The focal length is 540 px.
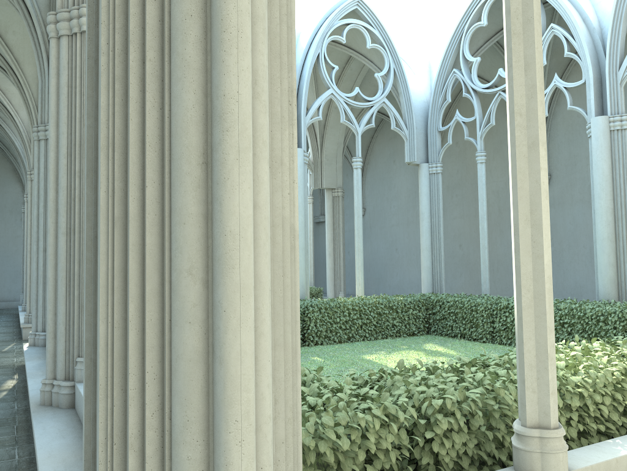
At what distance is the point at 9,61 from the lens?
1261 centimetres

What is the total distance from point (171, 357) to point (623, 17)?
1029 centimetres

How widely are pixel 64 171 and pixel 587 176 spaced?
13.3m

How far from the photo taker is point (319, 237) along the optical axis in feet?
88.1

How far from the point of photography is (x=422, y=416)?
292 centimetres

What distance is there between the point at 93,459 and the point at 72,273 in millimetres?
3333

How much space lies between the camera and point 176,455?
1.62 m

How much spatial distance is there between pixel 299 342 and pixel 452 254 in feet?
56.9

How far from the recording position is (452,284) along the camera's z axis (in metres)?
18.6

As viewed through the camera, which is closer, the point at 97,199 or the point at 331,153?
the point at 97,199

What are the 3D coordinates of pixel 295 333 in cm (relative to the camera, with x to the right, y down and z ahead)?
(-7, 36, 200)

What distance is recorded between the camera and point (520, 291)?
2.63 metres

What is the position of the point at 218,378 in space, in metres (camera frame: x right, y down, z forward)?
(-0.28, 0.42, 1.60)

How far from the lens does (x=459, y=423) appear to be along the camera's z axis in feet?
9.97

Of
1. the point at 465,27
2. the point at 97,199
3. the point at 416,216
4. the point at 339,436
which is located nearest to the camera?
the point at 97,199

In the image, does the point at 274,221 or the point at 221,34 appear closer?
the point at 221,34

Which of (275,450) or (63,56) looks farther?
(63,56)

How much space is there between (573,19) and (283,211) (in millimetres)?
10094

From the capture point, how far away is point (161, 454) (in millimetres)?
1661

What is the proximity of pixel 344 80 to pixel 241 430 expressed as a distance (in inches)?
613

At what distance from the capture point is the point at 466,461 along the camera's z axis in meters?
2.83

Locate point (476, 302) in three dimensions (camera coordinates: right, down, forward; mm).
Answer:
(3178, 1299, 10615)

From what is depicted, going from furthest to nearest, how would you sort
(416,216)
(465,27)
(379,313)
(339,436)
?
1. (416,216)
2. (465,27)
3. (379,313)
4. (339,436)
